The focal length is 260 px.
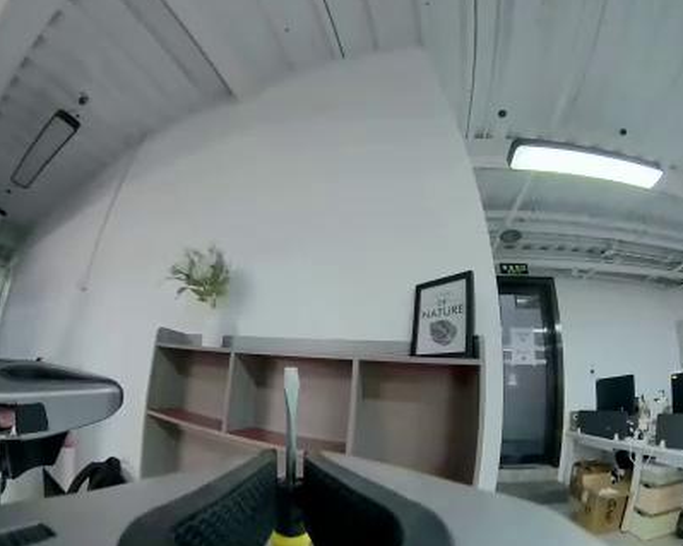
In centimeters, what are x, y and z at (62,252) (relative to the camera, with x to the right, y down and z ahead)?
(-224.4, -29.5, 142.1)

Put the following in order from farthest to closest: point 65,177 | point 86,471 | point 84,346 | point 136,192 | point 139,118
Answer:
point 65,177, point 139,118, point 136,192, point 84,346, point 86,471

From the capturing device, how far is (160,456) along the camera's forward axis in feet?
1.86

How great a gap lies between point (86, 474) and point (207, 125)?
1902 mm

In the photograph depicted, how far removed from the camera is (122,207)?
4.271ft

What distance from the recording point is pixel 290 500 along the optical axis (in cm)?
8.2

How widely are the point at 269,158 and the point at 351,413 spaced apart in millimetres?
1033

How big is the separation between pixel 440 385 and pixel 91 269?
187.6 centimetres

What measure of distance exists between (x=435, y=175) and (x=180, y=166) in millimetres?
1280

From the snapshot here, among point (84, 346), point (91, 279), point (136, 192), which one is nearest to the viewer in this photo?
point (84, 346)

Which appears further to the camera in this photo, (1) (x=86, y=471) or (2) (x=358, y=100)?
(2) (x=358, y=100)

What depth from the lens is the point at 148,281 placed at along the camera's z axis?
37.92 inches

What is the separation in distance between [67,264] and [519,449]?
5019mm

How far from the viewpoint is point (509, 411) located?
2.76 metres

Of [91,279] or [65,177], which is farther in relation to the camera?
[65,177]

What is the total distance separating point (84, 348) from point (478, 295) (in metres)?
1.75

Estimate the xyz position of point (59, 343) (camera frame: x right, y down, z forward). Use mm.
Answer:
(-1759, 363, 1006)

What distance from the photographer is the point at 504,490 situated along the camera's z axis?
2.23 metres

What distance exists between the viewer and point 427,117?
98.7 centimetres

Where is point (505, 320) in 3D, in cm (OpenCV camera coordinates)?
(217.8, 54.9, 321.4)

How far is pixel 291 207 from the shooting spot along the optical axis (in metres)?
0.92

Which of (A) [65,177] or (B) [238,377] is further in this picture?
(A) [65,177]

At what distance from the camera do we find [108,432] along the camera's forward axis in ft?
2.28
